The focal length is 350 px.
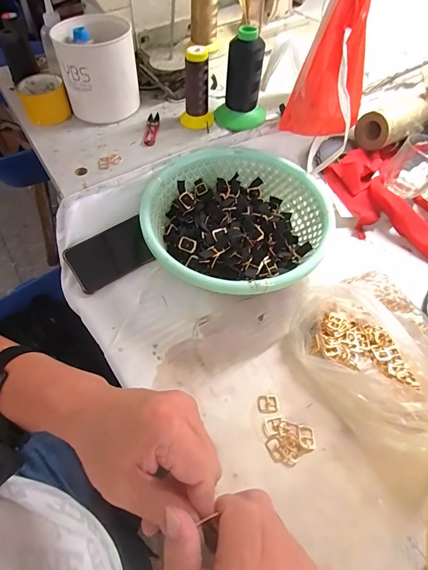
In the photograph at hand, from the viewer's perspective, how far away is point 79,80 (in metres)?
0.578

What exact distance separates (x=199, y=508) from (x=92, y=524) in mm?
237

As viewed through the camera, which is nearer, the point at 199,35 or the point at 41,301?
the point at 199,35

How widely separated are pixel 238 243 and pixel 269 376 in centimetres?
18.0

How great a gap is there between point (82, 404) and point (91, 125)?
55.9 centimetres

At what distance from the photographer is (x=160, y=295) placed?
0.531 meters

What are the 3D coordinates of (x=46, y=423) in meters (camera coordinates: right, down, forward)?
(-0.132, 0.109, 0.268)

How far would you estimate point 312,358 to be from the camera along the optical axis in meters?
0.459

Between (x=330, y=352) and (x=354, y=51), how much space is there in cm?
40.7

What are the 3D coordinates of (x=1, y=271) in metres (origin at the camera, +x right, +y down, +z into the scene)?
(-0.970, -0.060, 1.527)

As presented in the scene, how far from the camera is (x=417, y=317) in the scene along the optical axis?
1.644 feet

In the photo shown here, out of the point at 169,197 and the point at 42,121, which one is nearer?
the point at 169,197

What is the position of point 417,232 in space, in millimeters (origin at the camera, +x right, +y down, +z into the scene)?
(312, -82, 577)

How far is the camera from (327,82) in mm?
526

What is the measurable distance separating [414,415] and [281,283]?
203 millimetres

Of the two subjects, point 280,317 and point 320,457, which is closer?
point 320,457

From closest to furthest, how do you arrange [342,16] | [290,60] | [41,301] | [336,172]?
[342,16], [290,60], [336,172], [41,301]

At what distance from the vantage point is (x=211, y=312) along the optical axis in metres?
0.514

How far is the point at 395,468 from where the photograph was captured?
413 millimetres

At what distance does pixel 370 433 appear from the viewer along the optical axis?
0.422 m

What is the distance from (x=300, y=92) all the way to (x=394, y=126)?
0.187m

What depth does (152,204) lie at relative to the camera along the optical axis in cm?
52.9

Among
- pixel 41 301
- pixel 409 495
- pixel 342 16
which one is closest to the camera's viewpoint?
pixel 409 495
